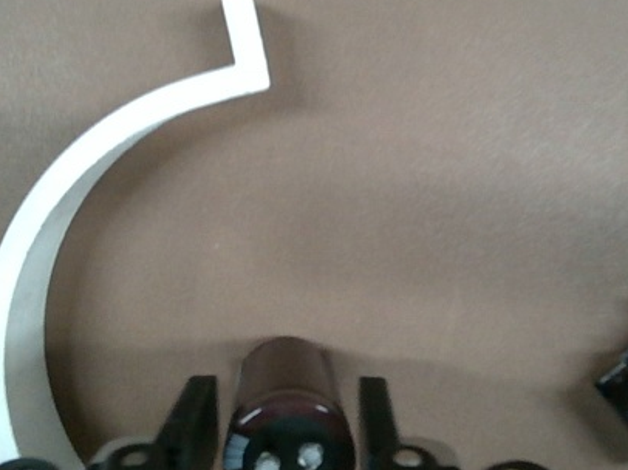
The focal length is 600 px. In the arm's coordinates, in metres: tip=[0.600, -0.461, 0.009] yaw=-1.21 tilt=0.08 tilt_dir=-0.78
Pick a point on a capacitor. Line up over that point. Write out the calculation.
Capacitor: at (290, 433)
Spot straight below the gripper: (285, 432)
Gap right in the image: about 0.002 m
Gap up in the image: about 0.015 m
Image right, in the arm's axes = (cos(yaw), sin(yaw)) = (cos(-1.21), sin(-1.21)) = (0.353, -0.936)
Image up, in the arm's axes = (-sin(yaw), cos(yaw)) = (0.936, 0.353)
Move = gap right * image right + gap up * image up = 0.002 * (0.353, -0.936) + 0.015 * (0.936, 0.353) = (0.015, 0.003) m
Target = tip + move = (0.600, -0.461) + (0.015, 0.003) = (0.615, -0.458) m
Length of the move = sqrt(0.015^2 + 0.003^2) = 0.015 m
Already lined up (within 0.02 m)? 0.015 < 0.02, so yes
